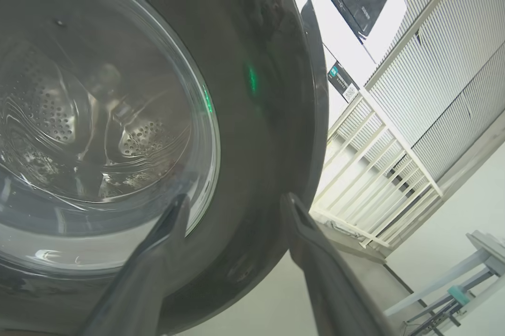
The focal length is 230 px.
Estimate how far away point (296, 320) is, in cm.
91.9
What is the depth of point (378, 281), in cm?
168.4
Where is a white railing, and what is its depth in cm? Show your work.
Pixel: (378, 189)
Edges: (322, 219), (404, 139)
Size in pixels = √((404 - 322)² + (219 - 139)²) = 115 px
Physical size ≈ 87.0 cm
Distance from the camera = focal length × physical size / size in pixels = 230 × 87.0 / 115 = 174.0 cm
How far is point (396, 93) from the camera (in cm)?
155.1
